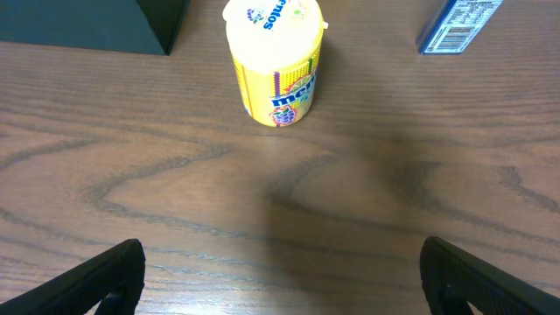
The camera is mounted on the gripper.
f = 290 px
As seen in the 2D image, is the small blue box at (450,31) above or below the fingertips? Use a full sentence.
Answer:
In the 2D image, the small blue box at (450,31) is above the fingertips.
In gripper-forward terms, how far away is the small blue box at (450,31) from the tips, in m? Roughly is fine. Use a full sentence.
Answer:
The along-axis distance from the fingertips to the small blue box at (450,31) works out to 0.18 metres.
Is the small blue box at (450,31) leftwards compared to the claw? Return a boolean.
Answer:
false
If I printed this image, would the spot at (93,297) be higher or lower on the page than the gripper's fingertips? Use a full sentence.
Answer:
In the image, the spot at (93,297) appears lower than the gripper's fingertips.
